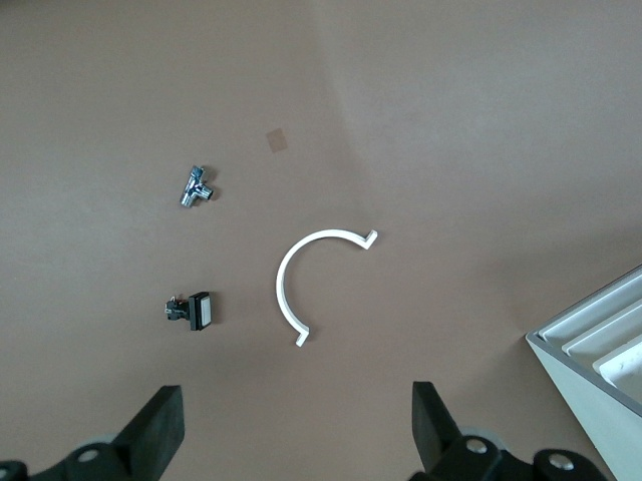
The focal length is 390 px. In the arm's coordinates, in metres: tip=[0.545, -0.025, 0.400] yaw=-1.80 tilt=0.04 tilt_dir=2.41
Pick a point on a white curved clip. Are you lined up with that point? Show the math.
White curved clip: at (333, 232)
Spot straight below the gripper: (322, 253)
Gap right in the picture ≈ 0.016 m
Gap up in the picture ≈ 0.030 m
Picture right, in the arm's axes = (cos(yaw), sin(yaw)) = (cos(-1.80), sin(-1.80)) = (-0.227, -0.974)
Picture up, in the arm's axes = (-sin(yaw), cos(yaw)) = (0.974, -0.227)
Move = gap right * picture right + gap up * picture up = 0.016 * (-0.227, -0.974) + 0.030 * (0.974, -0.227) = (0.026, -0.022) m
Goal = tip + move = (0.545, -0.025) + (0.026, -0.022) = (0.571, -0.047) m
Length of the move = sqrt(0.026^2 + (-0.022)^2) = 0.034 m
Lined up (within 0.02 m)? 0.034 >= 0.02, so no
